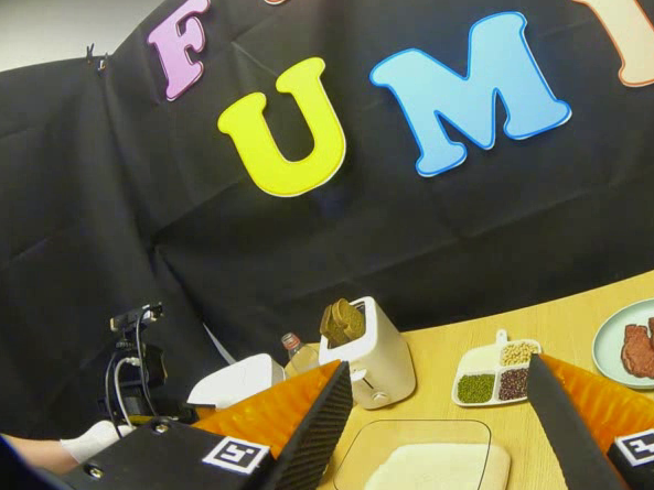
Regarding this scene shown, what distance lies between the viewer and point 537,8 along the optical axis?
461 mm

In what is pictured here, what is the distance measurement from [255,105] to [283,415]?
85.6 centimetres

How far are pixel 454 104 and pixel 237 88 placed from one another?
0.55m

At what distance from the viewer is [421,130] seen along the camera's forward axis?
672mm

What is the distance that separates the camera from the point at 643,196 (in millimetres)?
509

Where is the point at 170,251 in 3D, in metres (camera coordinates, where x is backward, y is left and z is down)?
(-1.100, 0.525, 0.034)

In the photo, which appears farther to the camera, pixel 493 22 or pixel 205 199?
pixel 205 199

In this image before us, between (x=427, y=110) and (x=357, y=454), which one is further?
(x=427, y=110)

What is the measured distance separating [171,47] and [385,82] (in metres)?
0.75

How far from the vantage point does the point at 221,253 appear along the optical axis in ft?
3.42

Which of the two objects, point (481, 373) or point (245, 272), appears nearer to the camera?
point (481, 373)

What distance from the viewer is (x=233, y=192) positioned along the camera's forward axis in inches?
37.21

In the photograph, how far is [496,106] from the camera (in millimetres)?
590

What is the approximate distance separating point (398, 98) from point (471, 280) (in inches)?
19.07

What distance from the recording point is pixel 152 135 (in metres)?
1.00

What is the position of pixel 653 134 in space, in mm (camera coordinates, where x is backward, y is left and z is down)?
(-450, -625, -244)

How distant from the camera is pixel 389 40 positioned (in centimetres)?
62.2

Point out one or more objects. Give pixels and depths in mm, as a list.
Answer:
- rice tray (425, 478): 396 mm
